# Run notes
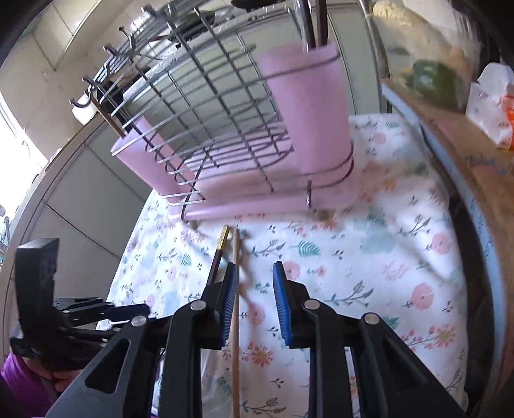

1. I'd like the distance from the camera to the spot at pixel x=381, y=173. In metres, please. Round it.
0.20 m.
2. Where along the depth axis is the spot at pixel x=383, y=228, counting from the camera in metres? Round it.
0.17 m.
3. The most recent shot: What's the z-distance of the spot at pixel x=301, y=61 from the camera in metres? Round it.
0.09 m.
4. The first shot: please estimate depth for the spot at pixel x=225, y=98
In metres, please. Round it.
0.84 m.
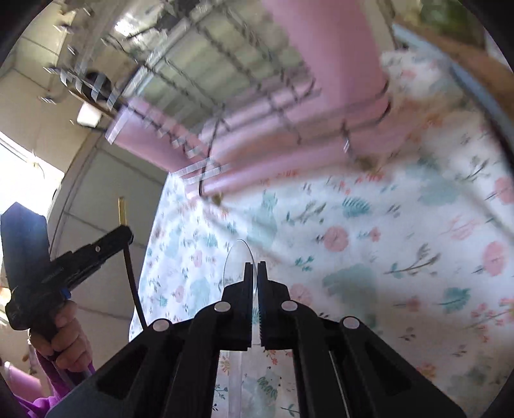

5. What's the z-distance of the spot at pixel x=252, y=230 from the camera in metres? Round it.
0.19 m.
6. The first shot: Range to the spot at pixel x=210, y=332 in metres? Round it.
0.06 m.
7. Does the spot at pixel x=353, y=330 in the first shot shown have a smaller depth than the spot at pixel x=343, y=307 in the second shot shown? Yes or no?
Yes.
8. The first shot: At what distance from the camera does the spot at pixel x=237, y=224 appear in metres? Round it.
0.26 m.
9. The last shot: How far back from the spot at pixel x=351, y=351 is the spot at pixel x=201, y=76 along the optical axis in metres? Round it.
0.69 m.
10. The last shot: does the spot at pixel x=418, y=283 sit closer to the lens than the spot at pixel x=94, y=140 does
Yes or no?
Yes.
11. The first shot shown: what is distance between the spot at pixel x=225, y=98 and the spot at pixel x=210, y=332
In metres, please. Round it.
1.01 m.
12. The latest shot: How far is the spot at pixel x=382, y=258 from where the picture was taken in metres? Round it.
0.11 m.
